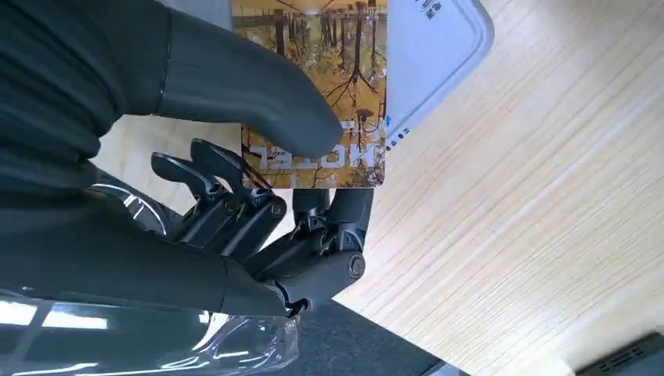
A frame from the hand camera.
Estimate depth: the yellow patterned card located at (335,72). Measure in centimeters.
=> 11.4 cm
Looking at this photo, what's the depth of the spot at pixel (568,289), in centimeters?
=> 23.9 cm
What's the depth to the spot at pixel (644,193), in centimeters?
=> 20.4 cm
Can you tell how far the spot at pixel (434,116) is from the camera, in centimeters?
=> 17.3 cm
